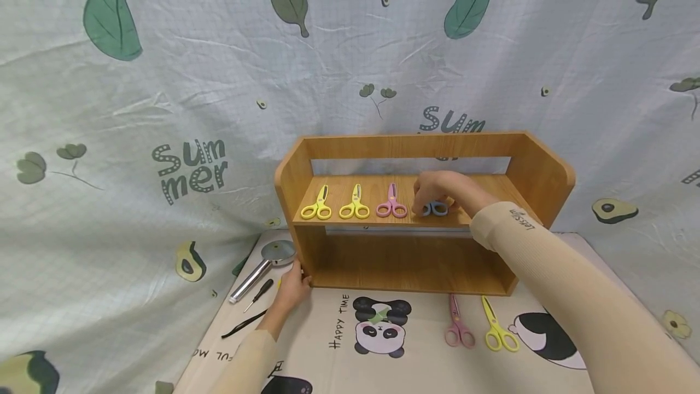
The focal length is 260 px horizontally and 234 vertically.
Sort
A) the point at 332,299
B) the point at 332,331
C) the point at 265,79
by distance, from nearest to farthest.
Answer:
the point at 265,79 → the point at 332,331 → the point at 332,299

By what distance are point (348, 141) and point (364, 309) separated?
441mm

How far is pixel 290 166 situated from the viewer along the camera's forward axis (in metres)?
0.515

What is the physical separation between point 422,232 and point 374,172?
10.43 inches

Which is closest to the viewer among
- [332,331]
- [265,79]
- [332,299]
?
[265,79]

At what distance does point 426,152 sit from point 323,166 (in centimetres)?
26.4

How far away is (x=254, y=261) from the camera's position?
744mm

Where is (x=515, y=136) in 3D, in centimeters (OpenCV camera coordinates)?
(34.5, -14.4, 55.5)

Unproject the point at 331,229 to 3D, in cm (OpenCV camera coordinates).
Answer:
(-6.9, 11.5, 84.5)

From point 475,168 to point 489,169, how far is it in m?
0.033

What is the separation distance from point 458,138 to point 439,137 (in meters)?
0.041

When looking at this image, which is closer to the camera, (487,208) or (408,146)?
(487,208)

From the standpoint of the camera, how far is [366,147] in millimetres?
602

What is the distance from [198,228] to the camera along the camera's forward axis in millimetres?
535

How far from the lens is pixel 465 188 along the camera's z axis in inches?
14.48

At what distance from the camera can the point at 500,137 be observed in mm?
563

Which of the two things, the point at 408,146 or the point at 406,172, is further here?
the point at 406,172

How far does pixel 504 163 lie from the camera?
2.135 feet

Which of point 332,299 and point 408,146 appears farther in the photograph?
point 332,299

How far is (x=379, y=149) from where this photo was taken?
60.4cm

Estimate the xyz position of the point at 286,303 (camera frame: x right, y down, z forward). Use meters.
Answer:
(-0.131, 0.231, 0.516)

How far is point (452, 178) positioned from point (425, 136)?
0.221 metres

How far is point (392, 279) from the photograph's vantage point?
677 mm
